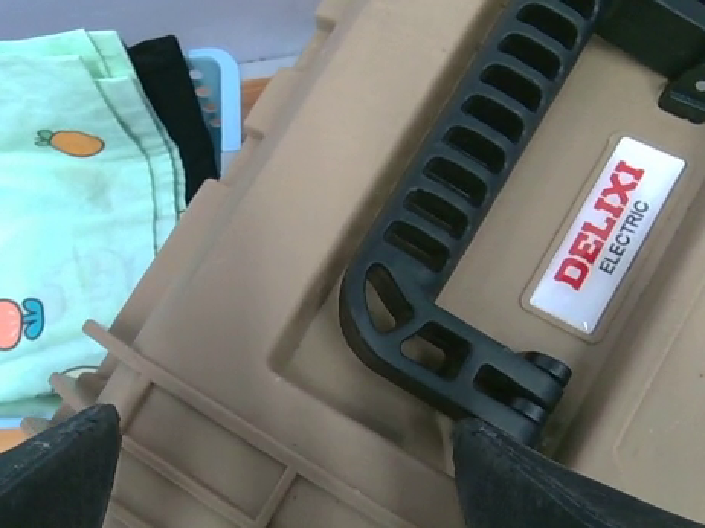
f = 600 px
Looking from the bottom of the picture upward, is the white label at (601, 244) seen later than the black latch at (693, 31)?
No.
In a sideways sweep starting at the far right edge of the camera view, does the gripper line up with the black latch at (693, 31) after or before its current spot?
Before.
